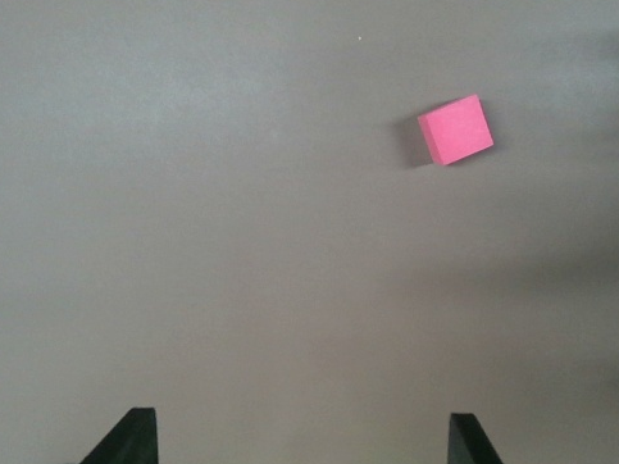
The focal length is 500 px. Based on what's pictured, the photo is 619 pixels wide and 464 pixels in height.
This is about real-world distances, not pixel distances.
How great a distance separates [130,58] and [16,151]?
19.0 cm

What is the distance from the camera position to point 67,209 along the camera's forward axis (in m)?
0.653

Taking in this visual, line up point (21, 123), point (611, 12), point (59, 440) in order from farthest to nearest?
point (59, 440)
point (21, 123)
point (611, 12)

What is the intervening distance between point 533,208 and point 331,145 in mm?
264

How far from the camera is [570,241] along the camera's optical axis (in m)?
0.612

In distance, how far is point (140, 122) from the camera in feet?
2.050

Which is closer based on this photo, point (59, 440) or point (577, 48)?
point (577, 48)

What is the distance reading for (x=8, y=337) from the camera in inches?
27.35

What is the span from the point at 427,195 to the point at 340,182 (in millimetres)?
110

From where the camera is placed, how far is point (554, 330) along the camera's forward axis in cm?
63.6

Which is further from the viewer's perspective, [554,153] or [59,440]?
[59,440]

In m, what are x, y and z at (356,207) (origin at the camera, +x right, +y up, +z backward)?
(0.060, 0.031, -0.625)

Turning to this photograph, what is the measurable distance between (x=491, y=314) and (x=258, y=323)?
309 millimetres

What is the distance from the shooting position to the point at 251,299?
65.8 centimetres

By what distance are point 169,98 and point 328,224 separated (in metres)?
0.247

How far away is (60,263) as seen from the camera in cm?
66.8

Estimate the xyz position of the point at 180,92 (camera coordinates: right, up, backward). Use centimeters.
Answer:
(-15.5, 16.7, -61.4)

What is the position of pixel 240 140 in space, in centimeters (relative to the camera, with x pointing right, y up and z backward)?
(-8.4, 11.2, -62.0)

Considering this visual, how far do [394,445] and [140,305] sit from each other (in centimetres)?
40.1

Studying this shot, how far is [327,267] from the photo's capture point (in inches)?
25.29

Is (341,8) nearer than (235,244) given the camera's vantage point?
Yes

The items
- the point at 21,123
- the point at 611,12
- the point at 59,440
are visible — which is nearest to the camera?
the point at 611,12

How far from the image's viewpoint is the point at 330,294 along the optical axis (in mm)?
649
